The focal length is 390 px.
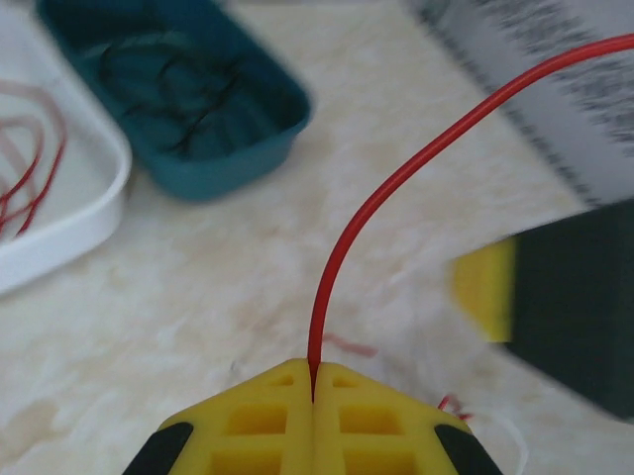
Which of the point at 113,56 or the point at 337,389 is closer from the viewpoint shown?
the point at 337,389

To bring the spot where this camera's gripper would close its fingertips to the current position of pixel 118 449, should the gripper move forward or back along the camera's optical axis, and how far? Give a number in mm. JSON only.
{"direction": "forward", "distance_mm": 143}

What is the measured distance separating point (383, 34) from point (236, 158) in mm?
399

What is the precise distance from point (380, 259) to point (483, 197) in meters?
0.17

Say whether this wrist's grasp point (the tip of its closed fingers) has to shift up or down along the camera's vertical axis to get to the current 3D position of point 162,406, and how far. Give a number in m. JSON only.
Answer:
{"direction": "down", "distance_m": 0.075}

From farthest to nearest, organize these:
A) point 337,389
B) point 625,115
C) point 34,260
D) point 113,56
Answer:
point 625,115, point 113,56, point 34,260, point 337,389

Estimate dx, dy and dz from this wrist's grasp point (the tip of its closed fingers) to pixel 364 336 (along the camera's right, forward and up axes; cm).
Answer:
(4.3, 22.3, -4.4)

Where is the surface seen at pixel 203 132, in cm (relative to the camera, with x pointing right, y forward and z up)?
(-10.4, 37.8, 10.6)

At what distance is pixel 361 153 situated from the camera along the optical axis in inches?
16.74

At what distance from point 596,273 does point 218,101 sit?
1.233 feet

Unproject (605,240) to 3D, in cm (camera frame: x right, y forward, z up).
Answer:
(7.6, 10.0, 0.0)

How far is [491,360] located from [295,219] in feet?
0.69

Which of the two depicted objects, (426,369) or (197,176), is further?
(426,369)

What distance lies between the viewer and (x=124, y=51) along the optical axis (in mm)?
405

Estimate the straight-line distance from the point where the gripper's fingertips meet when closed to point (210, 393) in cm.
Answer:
19.9

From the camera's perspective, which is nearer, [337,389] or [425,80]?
[337,389]

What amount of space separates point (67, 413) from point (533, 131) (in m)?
0.67

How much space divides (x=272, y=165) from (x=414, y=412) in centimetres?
30.9

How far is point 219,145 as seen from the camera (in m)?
0.38

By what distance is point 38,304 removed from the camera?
267mm

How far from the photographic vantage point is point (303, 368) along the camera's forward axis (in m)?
0.09

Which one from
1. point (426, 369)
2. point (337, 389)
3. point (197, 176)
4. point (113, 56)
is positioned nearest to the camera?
point (337, 389)

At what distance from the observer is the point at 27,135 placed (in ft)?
1.07

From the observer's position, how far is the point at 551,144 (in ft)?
1.88

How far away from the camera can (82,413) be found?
0.793 ft

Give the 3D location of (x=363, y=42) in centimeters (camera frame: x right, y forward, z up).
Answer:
(7.4, 54.1, 27.8)

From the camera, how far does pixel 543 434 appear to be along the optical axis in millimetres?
311
